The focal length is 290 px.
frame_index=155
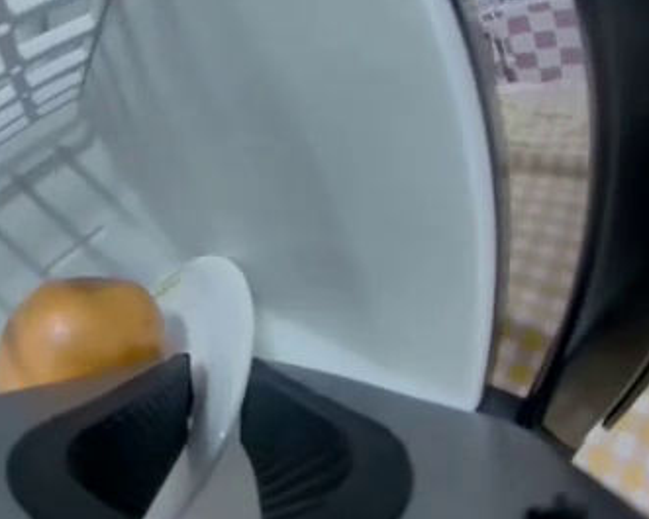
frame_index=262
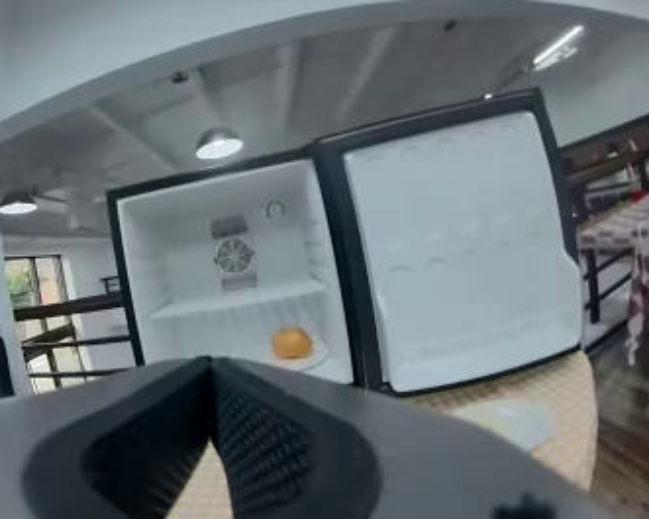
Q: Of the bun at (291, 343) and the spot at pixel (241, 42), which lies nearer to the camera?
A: bun at (291, 343)
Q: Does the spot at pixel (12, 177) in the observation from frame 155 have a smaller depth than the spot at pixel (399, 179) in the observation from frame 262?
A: Yes
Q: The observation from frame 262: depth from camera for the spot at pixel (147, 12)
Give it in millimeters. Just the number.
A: 1086
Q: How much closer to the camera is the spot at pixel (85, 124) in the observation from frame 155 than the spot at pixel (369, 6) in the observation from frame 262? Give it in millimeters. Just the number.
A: 1214
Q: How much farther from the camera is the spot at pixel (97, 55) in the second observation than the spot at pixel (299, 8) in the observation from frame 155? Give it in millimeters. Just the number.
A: 1007
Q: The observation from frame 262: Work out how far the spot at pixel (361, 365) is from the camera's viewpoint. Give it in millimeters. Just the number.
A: 540
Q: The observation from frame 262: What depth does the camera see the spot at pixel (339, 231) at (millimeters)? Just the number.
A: 509
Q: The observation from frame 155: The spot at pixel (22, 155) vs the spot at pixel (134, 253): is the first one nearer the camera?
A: Yes
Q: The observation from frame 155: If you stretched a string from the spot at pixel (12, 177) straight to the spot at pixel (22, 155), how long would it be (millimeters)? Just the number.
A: 16
